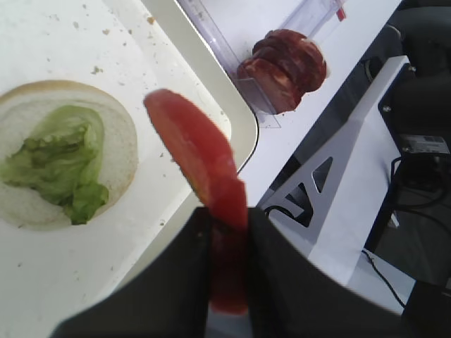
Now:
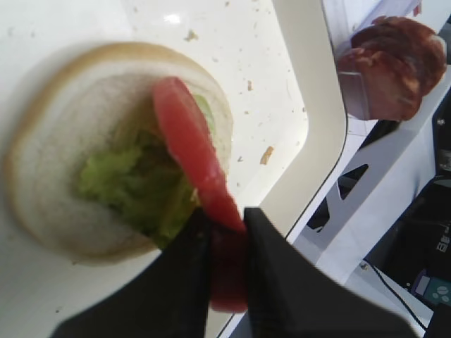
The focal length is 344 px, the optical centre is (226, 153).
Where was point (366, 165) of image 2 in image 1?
[331, 158]
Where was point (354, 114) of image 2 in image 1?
[265, 110]
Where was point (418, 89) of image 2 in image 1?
[288, 83]
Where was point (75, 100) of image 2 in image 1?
[1, 120]
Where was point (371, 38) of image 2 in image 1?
[258, 49]
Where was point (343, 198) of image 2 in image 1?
[320, 192]
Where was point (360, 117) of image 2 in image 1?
[269, 113]
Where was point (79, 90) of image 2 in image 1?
[3, 114]
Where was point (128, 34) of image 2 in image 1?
[44, 76]
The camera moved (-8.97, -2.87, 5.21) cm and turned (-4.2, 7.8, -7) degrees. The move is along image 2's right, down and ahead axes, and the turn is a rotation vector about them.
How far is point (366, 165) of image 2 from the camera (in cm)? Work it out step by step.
Match in image 1: (331, 158)
Lens distortion: small
Corrected for the turn = (331, 158) rotated by (4.2, -7.8, 7) degrees = (282, 143)
Parallax in x = 282 - 366 = -84 px
Pixels from centre = 282 - 226 = 56 px
Depth = (focal length * move right - pixels from centre * move ahead) / parallax = (344 * (-8.97) - 56 * 5.21) / (-84) = (-3085.68 - 291.76) / (-84) = -3377.44 / (-84) = 40.2 cm
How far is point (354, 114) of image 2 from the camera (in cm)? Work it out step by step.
Match in image 1: (265, 110)
Lens distortion: small
Corrected for the turn = (265, 110) rotated by (4.2, -7.8, 7) degrees = (225, 87)
Parallax in x = 225 - 354 = -129 px
Pixels from centre = 225 - 226 = -1 px
Depth = (focal length * move right - pixels from centre * move ahead) / parallax = (344 * (-8.97) - (-1) * 5.21) / (-129) = (-3085.68 - (-5.21)) / (-129) = -3080.47 / (-129) = 23.9 cm
